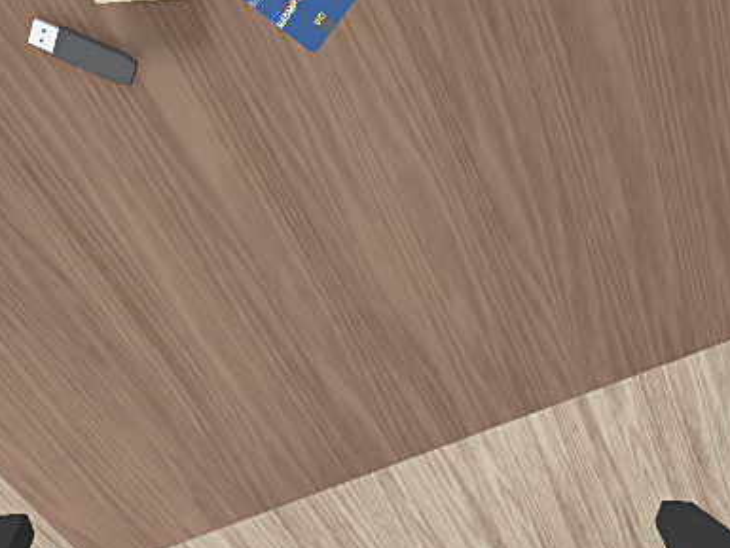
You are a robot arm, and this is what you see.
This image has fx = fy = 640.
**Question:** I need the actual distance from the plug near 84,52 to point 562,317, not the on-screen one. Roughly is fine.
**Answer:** The straight-line distance between the plug near 84,52 and point 562,317 is 32 cm.

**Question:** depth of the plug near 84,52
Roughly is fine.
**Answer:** The camera sees the plug near 84,52 at a depth of 31 cm.

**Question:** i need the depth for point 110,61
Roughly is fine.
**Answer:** Looking through the camera, point 110,61 is about 31 cm away.

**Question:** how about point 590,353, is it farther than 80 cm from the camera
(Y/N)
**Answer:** N

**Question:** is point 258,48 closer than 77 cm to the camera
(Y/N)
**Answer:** Y

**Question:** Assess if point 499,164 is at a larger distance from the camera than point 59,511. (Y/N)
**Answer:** N

